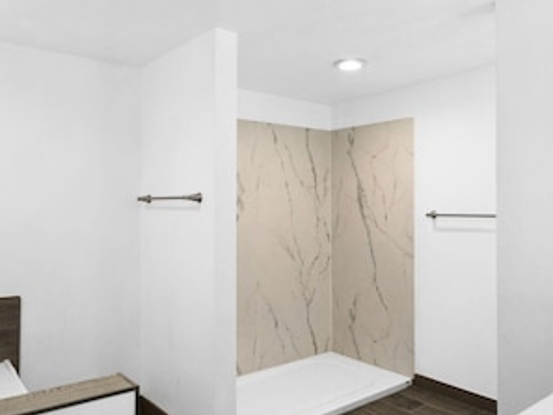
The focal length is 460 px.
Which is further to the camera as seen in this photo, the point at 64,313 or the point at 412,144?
the point at 412,144

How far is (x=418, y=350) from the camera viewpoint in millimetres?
3470

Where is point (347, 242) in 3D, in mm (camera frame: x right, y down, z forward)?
(620, 307, 4030)

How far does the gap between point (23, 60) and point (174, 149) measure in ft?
3.27

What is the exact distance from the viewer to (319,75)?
3.24 meters

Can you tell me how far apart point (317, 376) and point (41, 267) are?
83.8 inches

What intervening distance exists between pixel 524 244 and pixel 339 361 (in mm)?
2424

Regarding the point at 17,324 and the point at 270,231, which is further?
the point at 270,231

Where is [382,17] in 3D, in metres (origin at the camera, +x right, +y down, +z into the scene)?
(0.52, -0.92, 2.23)

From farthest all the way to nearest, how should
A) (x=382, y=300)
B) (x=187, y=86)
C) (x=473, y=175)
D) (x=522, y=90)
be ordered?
(x=382, y=300) → (x=473, y=175) → (x=187, y=86) → (x=522, y=90)

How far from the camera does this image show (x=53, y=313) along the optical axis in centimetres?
277

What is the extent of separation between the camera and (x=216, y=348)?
235 centimetres

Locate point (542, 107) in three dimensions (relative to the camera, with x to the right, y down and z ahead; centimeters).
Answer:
(105, -40, 180)

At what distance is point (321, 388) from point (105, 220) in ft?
6.29

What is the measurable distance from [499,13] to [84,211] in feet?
8.18

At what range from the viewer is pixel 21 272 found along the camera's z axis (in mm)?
2680

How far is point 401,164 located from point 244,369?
1997 mm

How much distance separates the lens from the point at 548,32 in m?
1.79

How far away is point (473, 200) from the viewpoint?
3104 mm

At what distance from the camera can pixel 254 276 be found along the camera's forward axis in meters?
3.65

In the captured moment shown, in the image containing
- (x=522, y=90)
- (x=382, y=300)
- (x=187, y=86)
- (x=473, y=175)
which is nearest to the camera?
(x=522, y=90)

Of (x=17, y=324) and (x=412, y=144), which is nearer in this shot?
(x=17, y=324)

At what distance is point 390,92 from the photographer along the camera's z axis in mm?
3674
